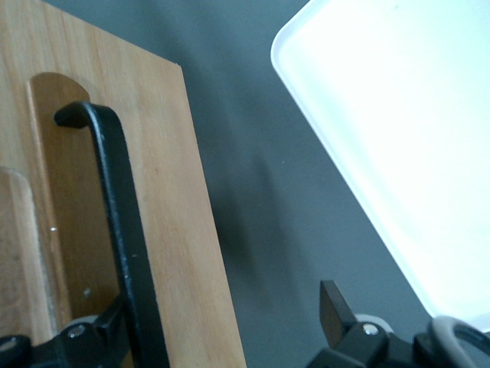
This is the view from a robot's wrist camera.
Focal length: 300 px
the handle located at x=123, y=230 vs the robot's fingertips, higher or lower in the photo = higher
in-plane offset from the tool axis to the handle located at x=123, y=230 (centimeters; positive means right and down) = -4.1, -3.9
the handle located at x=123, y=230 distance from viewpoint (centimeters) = 11.9
